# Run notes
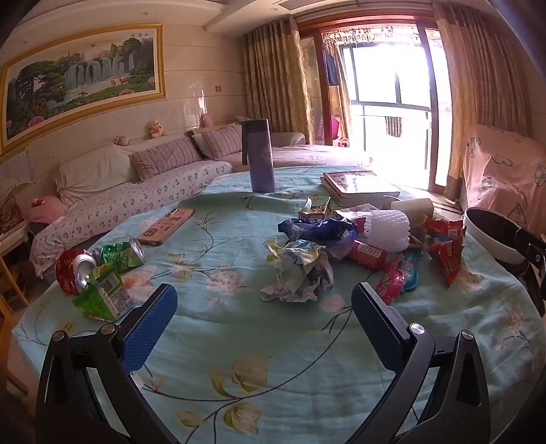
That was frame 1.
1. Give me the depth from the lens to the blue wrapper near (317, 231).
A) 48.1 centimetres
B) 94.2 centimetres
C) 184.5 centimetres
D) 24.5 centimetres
D) 24.5 centimetres
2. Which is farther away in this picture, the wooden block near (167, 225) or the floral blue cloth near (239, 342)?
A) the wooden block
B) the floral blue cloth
A) the wooden block
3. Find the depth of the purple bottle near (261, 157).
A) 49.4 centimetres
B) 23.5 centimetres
A) 49.4 centimetres
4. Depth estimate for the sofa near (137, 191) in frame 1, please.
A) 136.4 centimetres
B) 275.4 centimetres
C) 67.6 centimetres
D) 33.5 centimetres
A) 136.4 centimetres
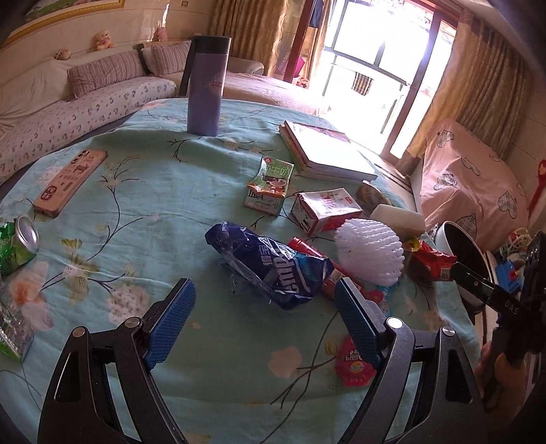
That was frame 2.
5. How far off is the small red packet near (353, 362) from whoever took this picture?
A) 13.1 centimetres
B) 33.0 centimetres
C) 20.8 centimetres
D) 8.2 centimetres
A) 13.1 centimetres
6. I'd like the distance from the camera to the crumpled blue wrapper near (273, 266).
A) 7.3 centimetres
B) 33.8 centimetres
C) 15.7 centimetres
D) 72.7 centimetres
C) 15.7 centimetres
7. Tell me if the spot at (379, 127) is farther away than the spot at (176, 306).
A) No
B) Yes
B) Yes
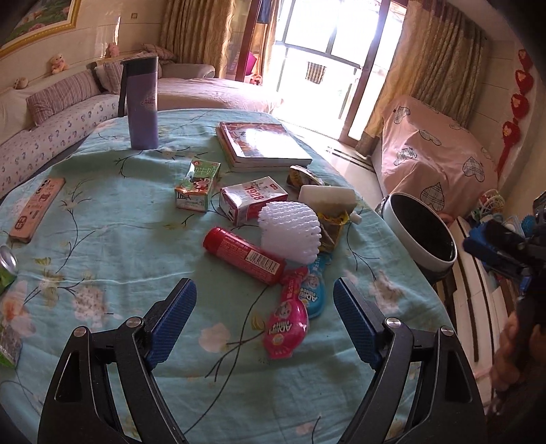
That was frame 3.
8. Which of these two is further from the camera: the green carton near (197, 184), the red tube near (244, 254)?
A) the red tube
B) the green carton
B) the green carton
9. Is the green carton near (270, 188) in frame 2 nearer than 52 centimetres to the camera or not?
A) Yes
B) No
A) Yes
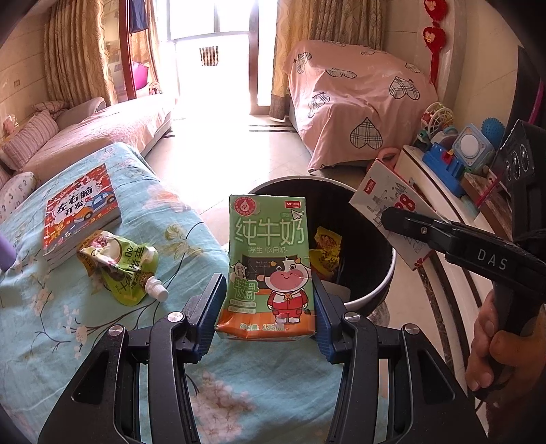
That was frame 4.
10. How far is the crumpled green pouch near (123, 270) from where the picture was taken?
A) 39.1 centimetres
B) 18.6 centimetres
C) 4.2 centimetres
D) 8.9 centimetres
B) 18.6 centimetres
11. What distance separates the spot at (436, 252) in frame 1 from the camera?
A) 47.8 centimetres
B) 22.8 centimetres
B) 22.8 centimetres
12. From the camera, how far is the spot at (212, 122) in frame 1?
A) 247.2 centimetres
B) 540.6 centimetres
A) 247.2 centimetres
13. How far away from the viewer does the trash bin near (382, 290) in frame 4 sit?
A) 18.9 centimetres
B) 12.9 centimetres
A) 18.9 centimetres
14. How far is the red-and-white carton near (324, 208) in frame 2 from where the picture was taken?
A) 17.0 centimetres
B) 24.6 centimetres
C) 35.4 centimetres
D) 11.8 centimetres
B) 24.6 centimetres
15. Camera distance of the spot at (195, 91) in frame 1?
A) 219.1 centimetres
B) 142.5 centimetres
A) 219.1 centimetres
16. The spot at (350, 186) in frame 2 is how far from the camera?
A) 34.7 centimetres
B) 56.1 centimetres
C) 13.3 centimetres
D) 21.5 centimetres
A) 34.7 centimetres
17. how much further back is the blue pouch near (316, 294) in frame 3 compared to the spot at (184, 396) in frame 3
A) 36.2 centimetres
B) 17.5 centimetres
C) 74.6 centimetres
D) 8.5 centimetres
D) 8.5 centimetres
